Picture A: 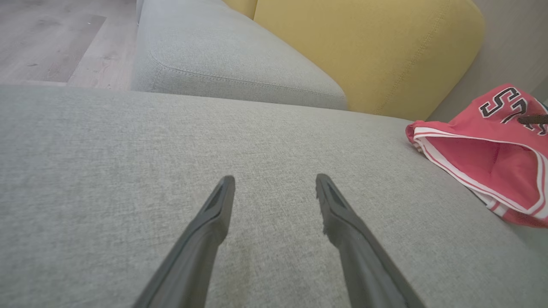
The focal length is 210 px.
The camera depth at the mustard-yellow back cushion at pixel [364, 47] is 64.9 cm.
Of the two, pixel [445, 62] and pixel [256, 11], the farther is pixel [256, 11].
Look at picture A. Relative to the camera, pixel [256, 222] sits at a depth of 12.6 cm.
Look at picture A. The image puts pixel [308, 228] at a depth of 13.4 cm.
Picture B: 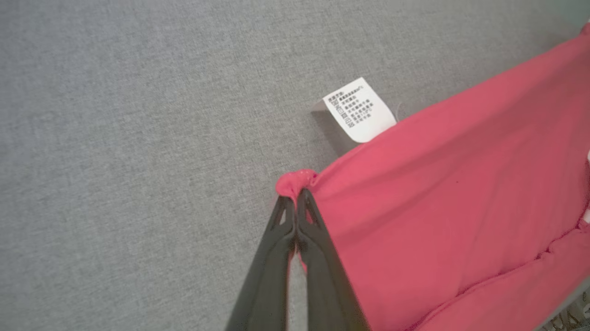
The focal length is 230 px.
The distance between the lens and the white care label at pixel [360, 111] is 12.4 cm.
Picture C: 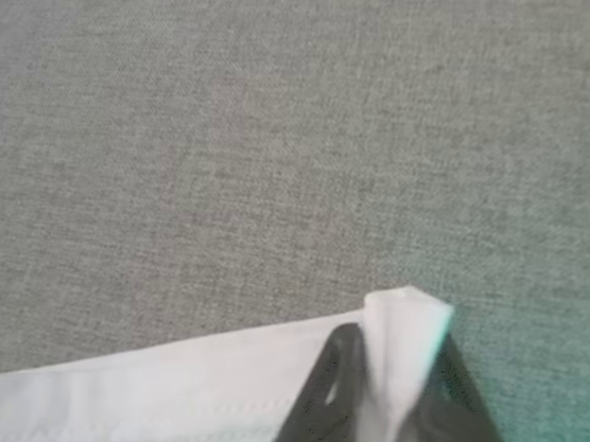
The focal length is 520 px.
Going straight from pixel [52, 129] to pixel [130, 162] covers 2.9 cm.
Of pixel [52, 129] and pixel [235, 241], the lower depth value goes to pixel [235, 241].
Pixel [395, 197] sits 10.9 cm from the camera.
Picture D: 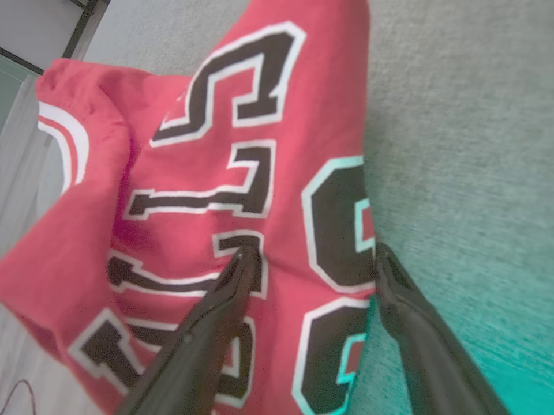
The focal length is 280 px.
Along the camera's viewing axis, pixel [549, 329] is 6.4 cm out.
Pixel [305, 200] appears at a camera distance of 8.5 cm.
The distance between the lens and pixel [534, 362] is 6.4 cm.
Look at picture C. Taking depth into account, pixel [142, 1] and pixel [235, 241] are 8.4 cm apart.
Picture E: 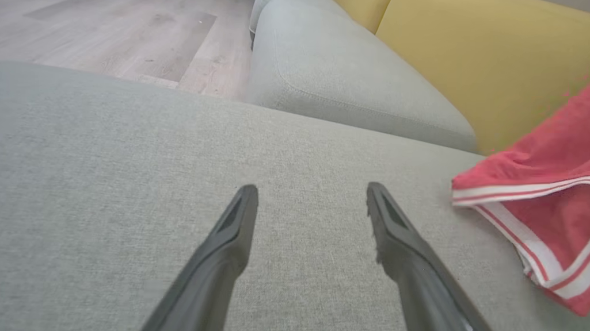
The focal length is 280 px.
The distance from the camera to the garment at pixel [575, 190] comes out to 22.0 cm.
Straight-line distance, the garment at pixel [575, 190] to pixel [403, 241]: 25.7 cm.
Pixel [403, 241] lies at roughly 7.4 cm from the camera.
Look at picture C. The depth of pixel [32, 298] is 13.0 cm.
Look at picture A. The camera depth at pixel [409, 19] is 53.5 cm.
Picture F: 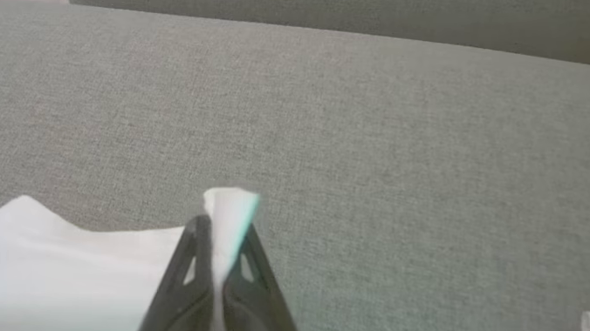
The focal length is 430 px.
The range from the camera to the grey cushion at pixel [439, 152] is 22.3 cm.
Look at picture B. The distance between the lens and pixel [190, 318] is 13.1 cm.
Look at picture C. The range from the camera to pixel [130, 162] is 13.7 cm.
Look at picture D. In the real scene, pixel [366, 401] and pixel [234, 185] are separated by 9.0 cm, point to point.
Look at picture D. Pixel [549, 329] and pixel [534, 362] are 1.0 cm apart.
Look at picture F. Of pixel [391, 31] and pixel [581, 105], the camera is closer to pixel [581, 105].
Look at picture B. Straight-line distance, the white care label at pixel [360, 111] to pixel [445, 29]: 14.7 cm.
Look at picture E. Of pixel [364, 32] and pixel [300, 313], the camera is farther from pixel [364, 32].
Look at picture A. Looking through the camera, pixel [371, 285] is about 5.5 cm away.
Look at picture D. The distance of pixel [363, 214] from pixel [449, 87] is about 5.5 cm.
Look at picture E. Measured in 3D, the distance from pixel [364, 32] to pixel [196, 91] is 77.4 cm.
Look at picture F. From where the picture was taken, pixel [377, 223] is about 19.7 cm away.
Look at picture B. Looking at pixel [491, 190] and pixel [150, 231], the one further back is pixel [491, 190].
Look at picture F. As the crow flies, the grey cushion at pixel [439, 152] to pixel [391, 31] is 22.9 cm.
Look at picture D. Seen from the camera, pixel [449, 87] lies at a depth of 9.4 cm.
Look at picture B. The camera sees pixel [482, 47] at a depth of 19.4 cm.
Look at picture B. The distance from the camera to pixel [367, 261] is 15.6 cm.
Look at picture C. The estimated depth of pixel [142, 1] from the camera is 16.3 cm.
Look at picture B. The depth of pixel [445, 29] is 18.9 cm.
